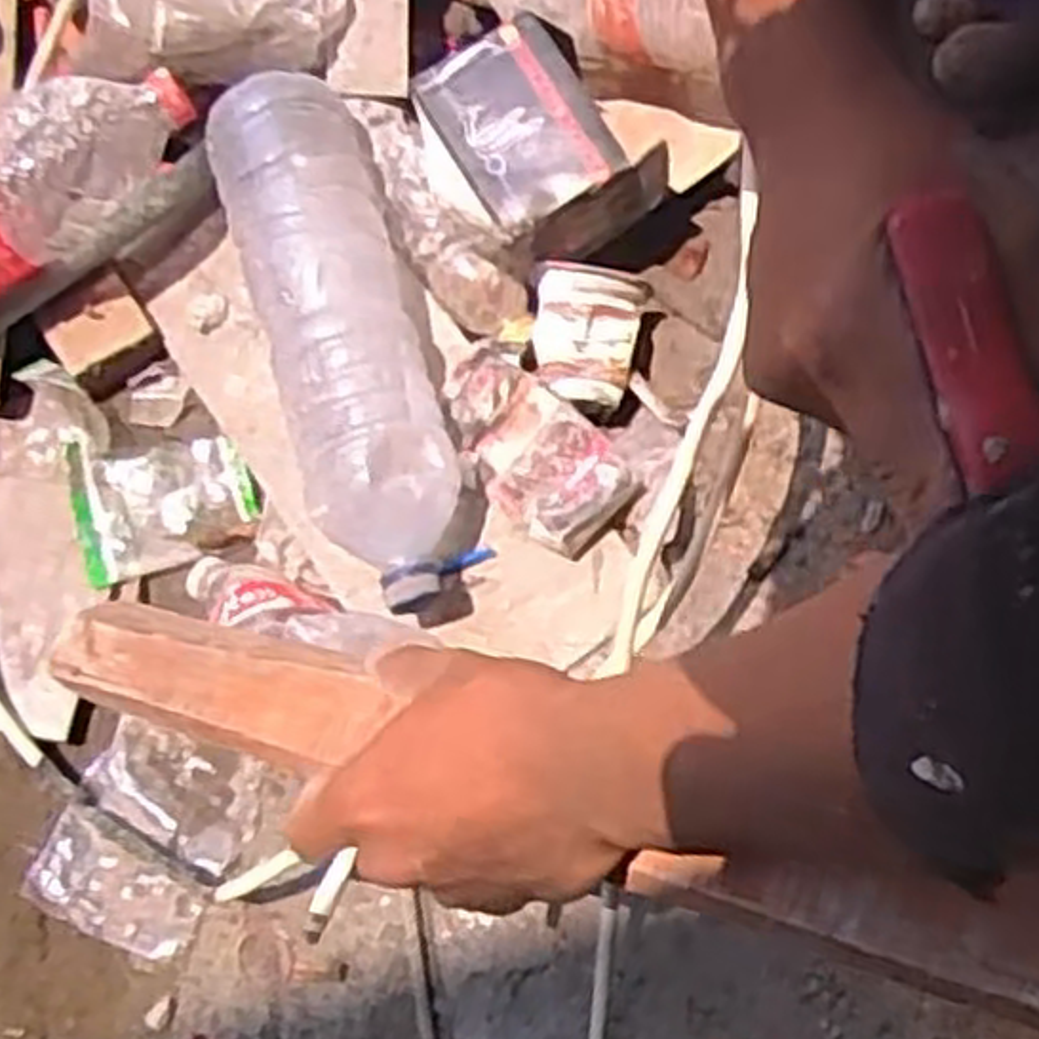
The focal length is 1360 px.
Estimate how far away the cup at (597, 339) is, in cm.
80.8
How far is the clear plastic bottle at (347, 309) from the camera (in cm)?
77.4
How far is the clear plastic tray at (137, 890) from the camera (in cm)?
75.3
